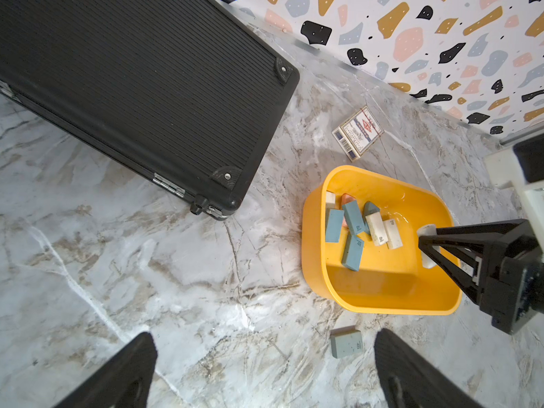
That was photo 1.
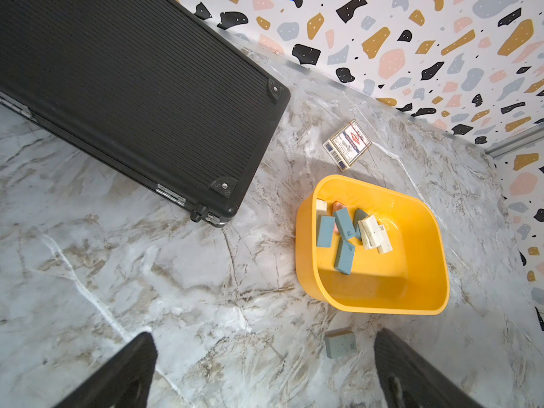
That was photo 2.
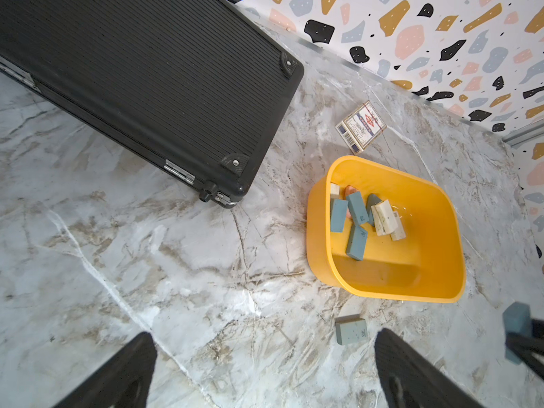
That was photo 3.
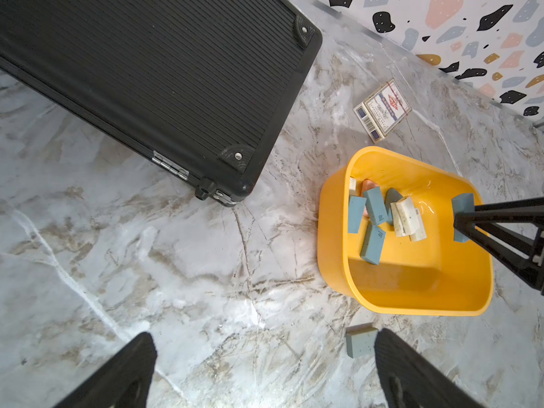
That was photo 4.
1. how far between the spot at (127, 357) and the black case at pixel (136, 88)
172 mm.
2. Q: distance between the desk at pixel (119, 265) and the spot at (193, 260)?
62 mm.
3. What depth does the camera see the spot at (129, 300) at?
195 mm.
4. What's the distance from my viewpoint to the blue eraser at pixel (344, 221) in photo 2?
349 mm.
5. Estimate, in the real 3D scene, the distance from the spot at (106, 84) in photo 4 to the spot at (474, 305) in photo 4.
440 mm.
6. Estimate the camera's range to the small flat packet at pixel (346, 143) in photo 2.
412 mm.
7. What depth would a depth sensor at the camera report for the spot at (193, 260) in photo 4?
221 mm.
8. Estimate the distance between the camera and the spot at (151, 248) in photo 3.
238 mm.
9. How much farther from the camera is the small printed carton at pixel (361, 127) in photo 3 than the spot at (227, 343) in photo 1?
151 mm.
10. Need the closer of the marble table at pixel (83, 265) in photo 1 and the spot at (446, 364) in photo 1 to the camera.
The marble table at pixel (83, 265) in photo 1.
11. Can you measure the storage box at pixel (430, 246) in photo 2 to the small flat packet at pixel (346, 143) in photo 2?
209 mm.
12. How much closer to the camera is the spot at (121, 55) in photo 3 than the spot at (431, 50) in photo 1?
235 mm.
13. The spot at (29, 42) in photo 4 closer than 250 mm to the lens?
Yes.
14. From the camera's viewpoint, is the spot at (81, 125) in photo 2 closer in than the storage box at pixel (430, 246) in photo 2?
Yes.
